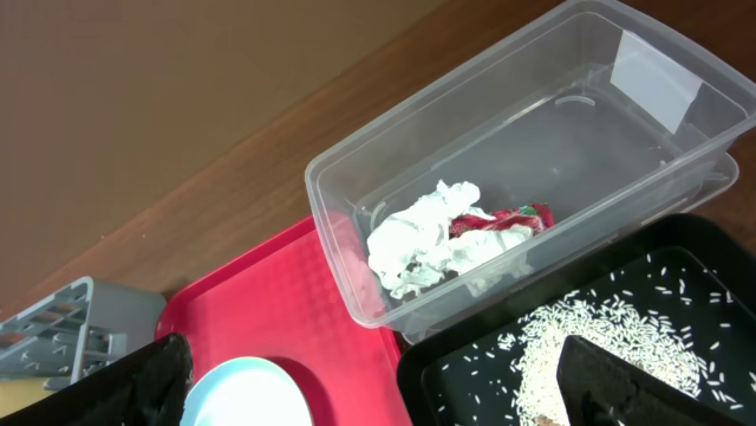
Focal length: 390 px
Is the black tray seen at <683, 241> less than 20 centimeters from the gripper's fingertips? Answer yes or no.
no
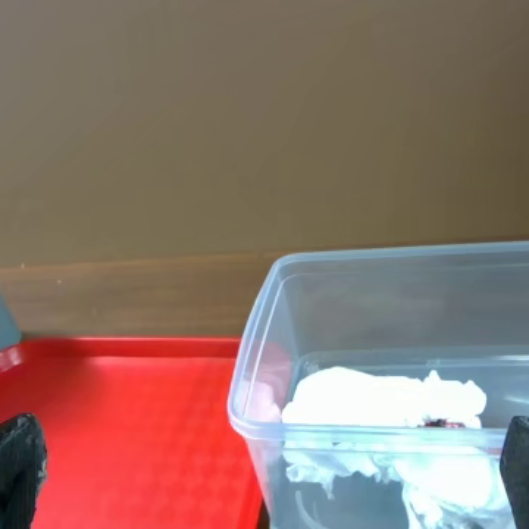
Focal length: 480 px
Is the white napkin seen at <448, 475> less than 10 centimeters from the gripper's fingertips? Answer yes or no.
no
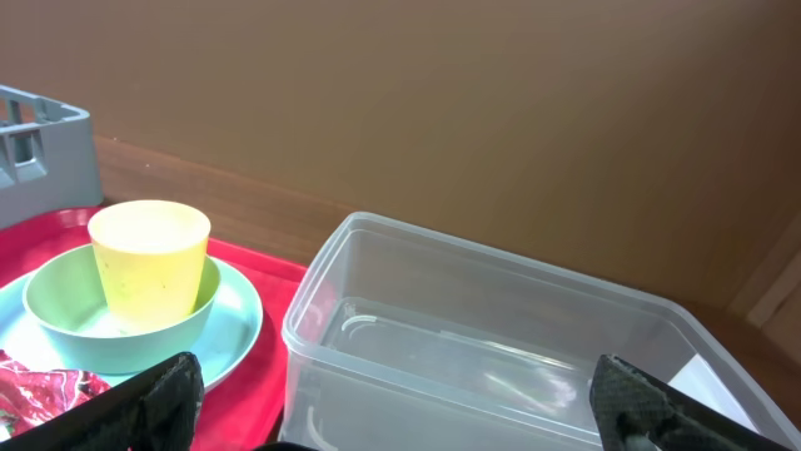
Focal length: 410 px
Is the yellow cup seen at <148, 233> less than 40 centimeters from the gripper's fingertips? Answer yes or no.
yes
